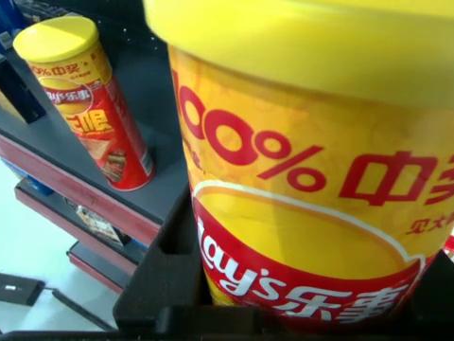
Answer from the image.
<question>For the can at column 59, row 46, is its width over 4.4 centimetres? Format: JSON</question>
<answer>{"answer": true}</answer>
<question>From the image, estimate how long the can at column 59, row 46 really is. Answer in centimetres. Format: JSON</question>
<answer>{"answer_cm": 22.2}</answer>
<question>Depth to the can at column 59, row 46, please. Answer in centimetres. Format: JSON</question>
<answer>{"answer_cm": 26.9}</answer>
